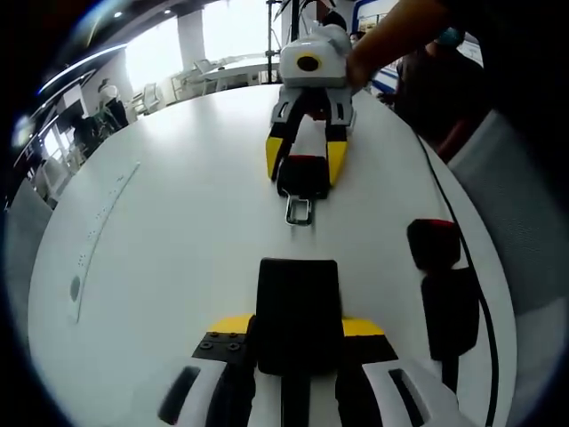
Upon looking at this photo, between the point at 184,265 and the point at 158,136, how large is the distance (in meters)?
0.362

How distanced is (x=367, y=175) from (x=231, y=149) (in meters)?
0.190

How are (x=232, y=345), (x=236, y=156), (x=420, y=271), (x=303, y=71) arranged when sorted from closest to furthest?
(x=232, y=345) → (x=420, y=271) → (x=303, y=71) → (x=236, y=156)

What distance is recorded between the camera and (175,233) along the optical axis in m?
0.164

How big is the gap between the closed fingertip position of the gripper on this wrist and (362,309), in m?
0.049

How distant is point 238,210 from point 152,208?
0.398 ft

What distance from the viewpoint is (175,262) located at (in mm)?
146

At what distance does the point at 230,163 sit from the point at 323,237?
0.509ft

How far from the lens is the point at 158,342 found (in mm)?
103

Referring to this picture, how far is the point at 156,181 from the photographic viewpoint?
21.3 centimetres

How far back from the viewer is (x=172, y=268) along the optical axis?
143 millimetres

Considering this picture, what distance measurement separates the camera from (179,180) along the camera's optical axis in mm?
211

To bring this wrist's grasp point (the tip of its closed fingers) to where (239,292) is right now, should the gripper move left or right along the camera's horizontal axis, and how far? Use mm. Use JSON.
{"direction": "left", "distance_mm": 45}

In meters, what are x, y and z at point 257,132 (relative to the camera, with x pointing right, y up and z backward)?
(-0.059, 0.155, -0.273)

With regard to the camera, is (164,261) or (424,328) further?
(164,261)

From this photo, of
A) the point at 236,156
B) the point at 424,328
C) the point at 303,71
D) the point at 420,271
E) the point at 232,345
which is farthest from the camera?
the point at 236,156

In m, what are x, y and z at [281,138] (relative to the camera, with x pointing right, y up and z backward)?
(-0.014, 0.099, -0.192)

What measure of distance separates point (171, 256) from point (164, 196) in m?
0.094

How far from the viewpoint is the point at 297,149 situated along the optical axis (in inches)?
9.40

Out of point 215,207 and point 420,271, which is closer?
point 420,271

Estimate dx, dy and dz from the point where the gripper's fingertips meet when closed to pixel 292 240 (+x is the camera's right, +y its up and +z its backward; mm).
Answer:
(-5, 47, -44)

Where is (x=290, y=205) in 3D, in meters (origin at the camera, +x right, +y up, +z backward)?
(-0.003, 0.020, -0.177)

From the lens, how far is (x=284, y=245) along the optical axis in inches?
6.17

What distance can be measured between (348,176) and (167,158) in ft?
0.923

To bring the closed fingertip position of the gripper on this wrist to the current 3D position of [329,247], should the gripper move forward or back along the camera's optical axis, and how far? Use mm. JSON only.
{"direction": "forward", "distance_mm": 40}

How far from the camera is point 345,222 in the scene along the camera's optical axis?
0.559 feet

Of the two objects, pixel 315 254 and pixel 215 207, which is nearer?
pixel 315 254
